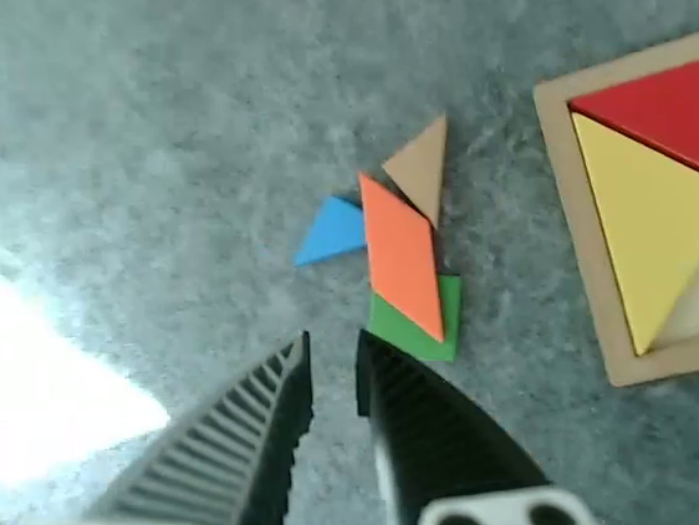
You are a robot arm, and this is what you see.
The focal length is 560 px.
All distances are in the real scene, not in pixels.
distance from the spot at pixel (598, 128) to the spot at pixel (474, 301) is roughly 3.1 in
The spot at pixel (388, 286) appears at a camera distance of 8.9 in.
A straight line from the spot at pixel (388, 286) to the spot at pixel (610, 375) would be 3.5 in long.
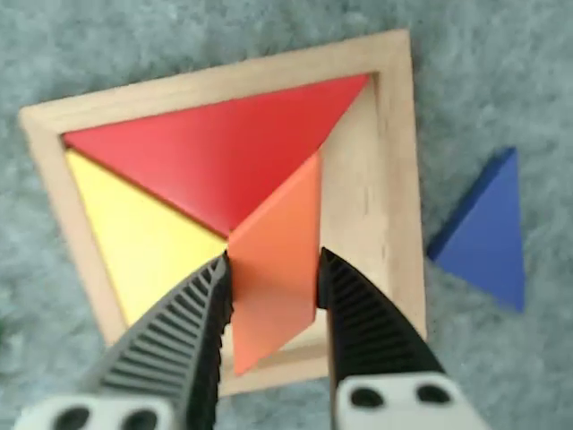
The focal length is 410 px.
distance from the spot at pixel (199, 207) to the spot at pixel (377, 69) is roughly 2.7 in
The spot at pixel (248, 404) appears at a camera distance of 6.7 in.
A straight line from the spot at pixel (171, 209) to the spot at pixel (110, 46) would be 2.1 in long.
